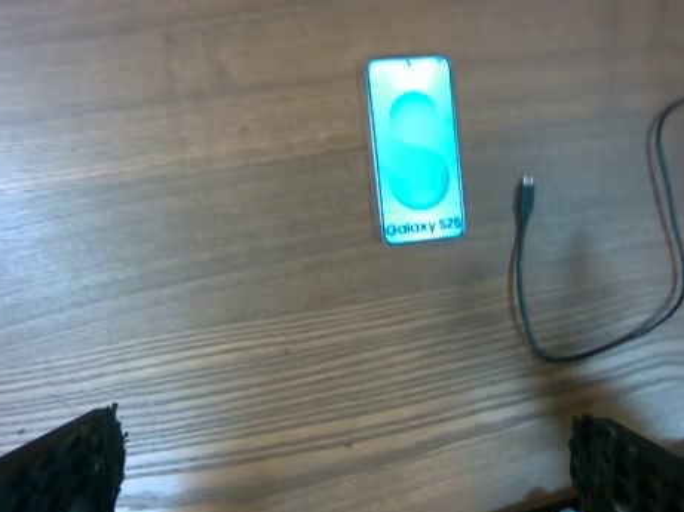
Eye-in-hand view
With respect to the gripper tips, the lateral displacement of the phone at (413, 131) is 4.5 cm to the right.
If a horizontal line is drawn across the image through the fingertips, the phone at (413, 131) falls above it.
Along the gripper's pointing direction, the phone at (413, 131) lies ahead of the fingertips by 32.5 cm.
